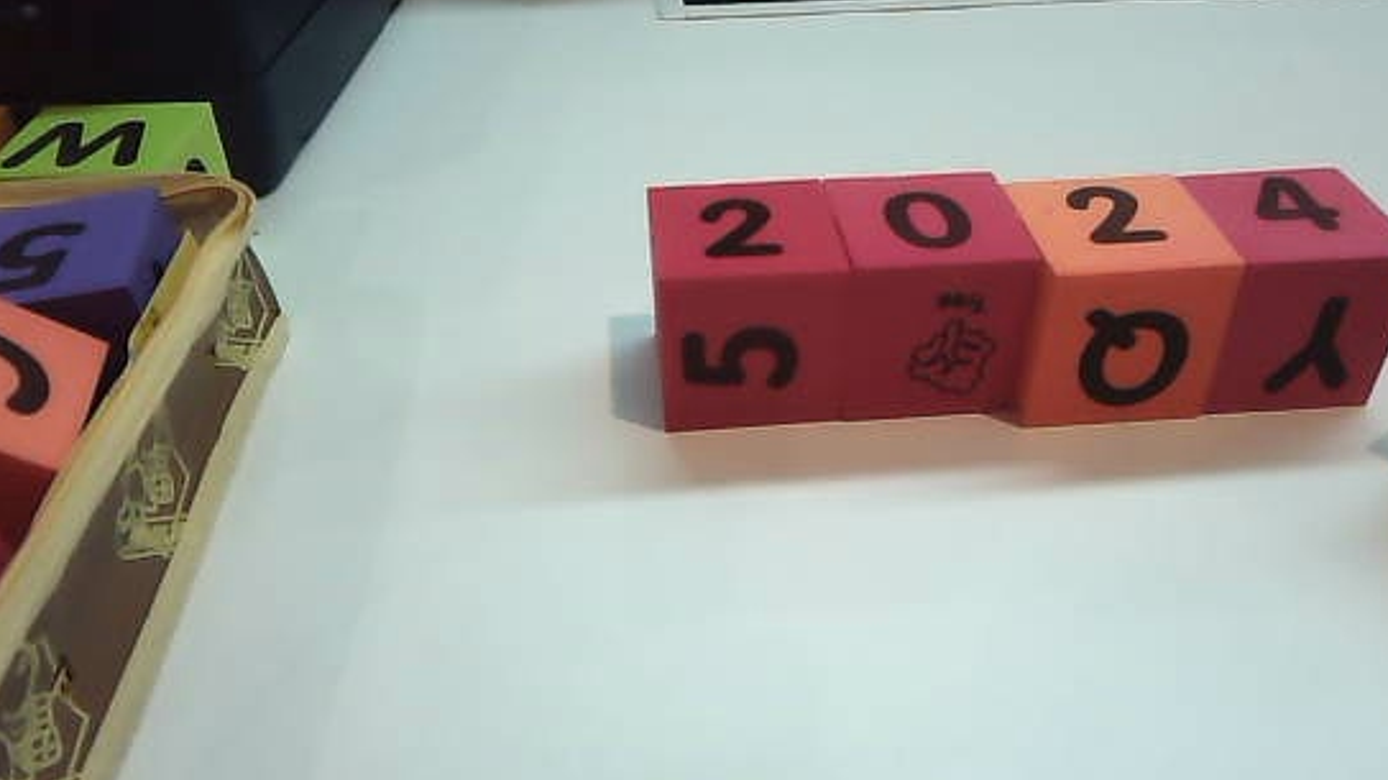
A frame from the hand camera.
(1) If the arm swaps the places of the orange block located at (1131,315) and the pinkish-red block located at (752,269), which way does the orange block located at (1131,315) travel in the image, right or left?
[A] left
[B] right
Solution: [A] left
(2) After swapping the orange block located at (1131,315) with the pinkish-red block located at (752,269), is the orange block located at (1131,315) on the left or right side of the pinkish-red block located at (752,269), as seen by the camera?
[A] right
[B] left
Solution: [B] left
